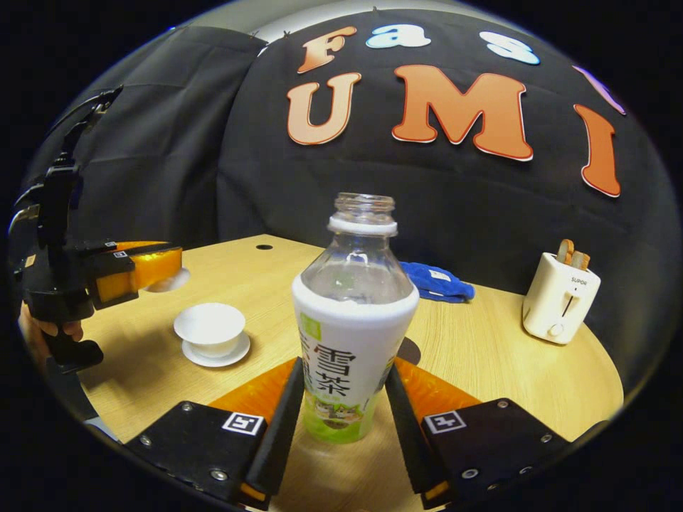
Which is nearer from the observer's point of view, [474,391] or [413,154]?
[474,391]

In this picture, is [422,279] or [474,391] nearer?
[474,391]

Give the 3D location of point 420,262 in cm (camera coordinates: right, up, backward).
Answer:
(18.3, -1.5, -50.9)

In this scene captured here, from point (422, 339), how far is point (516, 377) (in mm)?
145

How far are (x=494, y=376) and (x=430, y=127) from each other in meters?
0.517

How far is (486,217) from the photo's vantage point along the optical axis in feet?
1.297

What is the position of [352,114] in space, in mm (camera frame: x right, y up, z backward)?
(28, 413, -480)

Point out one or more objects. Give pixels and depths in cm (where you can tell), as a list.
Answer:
- teacup (210, 329)
- bottle (351, 334)
- wooden bench (510, 363): 20.4 cm
- toaster (559, 299)
- blue towel (436, 283): 40.8 cm

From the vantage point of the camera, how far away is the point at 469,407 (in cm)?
6.3

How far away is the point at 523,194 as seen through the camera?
0.333 meters

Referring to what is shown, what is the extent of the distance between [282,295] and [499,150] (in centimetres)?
51.8

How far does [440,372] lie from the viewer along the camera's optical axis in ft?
0.666

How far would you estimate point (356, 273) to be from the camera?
0.273 ft

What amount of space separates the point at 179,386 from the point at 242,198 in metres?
0.725

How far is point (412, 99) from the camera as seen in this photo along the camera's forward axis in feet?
1.279

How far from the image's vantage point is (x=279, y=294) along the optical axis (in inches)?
14.15

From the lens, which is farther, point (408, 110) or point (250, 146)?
point (250, 146)

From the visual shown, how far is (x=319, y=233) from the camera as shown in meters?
0.637
